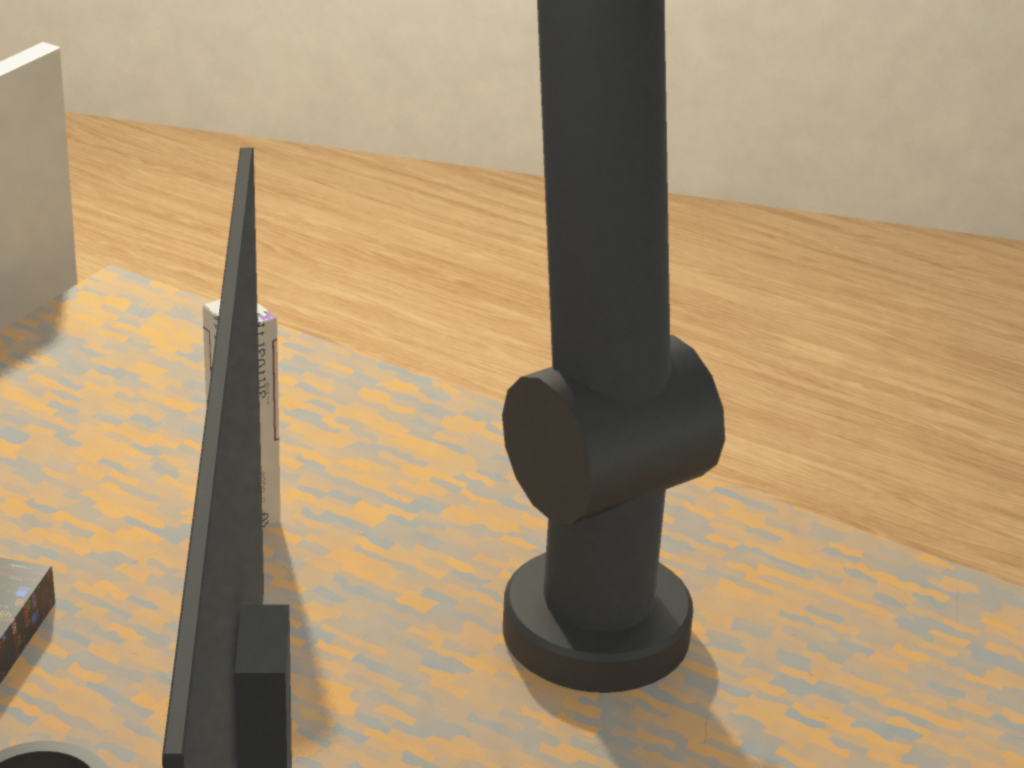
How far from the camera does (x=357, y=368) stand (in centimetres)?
182.3

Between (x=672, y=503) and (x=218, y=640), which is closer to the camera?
(x=218, y=640)

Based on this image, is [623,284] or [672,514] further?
[672,514]

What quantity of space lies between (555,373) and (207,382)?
0.32 m

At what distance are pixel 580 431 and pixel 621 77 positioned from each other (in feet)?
0.76

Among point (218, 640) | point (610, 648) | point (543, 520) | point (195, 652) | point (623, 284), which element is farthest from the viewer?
point (543, 520)

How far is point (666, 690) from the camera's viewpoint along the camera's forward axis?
1.47 meters

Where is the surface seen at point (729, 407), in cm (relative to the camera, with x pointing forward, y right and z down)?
(314.7, 32.7, 3.5)

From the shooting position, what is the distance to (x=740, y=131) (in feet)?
12.02

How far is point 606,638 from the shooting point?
4.803 ft

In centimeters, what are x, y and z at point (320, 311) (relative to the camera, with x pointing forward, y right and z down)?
(333.8, -30.5, -11.5)

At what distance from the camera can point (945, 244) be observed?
363.0 cm

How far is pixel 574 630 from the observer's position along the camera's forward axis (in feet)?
4.82

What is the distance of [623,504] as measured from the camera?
1414mm

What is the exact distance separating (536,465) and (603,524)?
0.06 m

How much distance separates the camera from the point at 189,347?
1841 millimetres

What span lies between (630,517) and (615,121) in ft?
0.93

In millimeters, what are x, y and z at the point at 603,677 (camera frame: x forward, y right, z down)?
(1456, 64, 204)

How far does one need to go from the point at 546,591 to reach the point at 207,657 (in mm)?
636

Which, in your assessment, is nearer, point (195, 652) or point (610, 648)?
point (195, 652)

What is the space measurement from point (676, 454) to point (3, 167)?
2.539 feet

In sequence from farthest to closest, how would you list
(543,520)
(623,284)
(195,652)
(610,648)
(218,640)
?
(543,520) > (610,648) > (623,284) > (218,640) > (195,652)

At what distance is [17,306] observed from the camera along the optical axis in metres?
1.95
